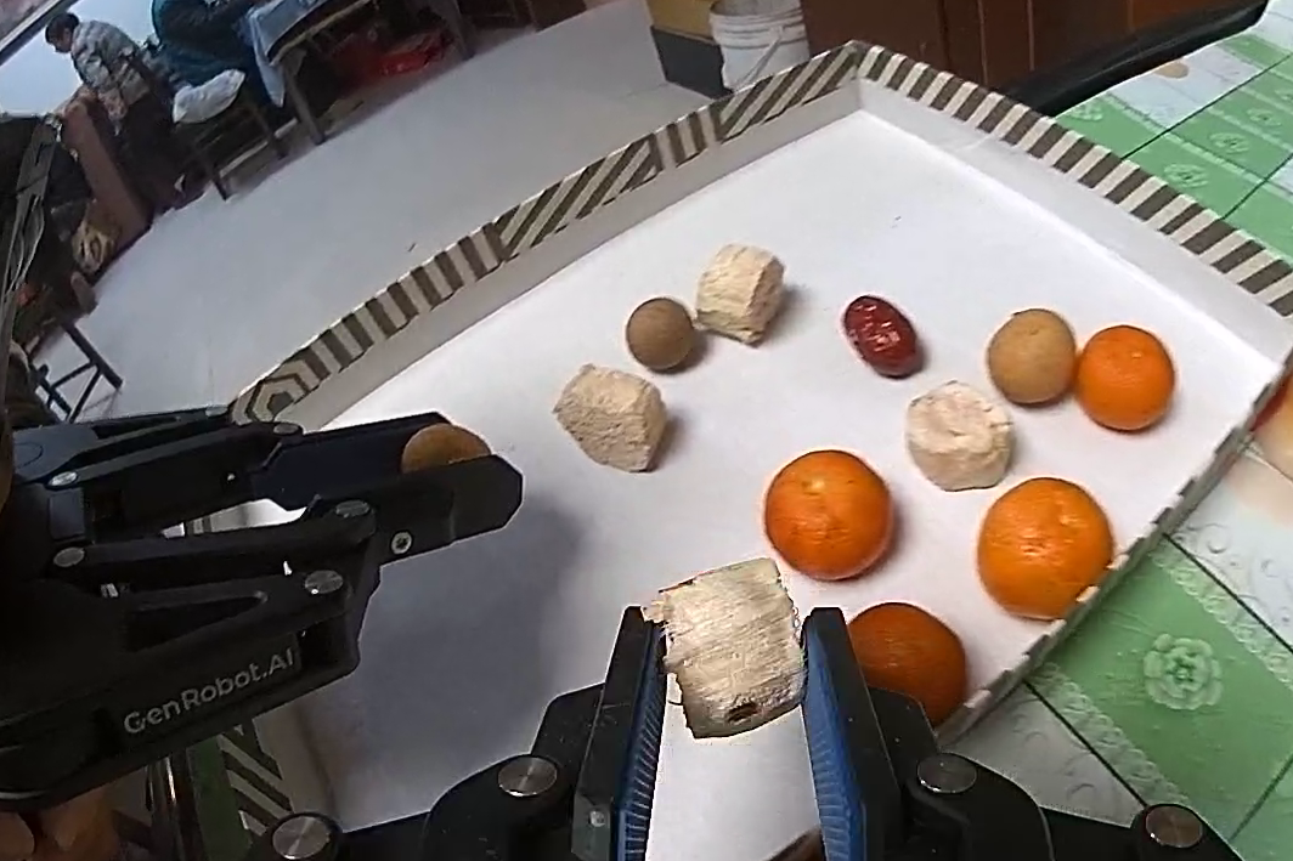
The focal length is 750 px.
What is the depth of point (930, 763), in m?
0.078
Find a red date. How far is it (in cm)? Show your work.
Location: (878, 328)
Opposite edges: (854, 300), (912, 372)
Size in the image = sqrt((912 - 854)**2 + (372 - 300)**2) = 92 px
Real size ~ 2.8 cm
Depth = focal length * real size / size in the image = 750 * 2.8 / 92 = 22.8 cm
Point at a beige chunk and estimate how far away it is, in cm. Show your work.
Location: (607, 409)
Opposite edges: (558, 398), (662, 435)
Size in the image = sqrt((662 - 558)**2 + (435 - 398)**2) = 110 px
Real size ~ 3.3 cm
Depth = focal length * real size / size in the image = 750 * 3.3 / 110 = 22.5 cm
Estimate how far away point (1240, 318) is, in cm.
20.0
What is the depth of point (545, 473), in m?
0.230
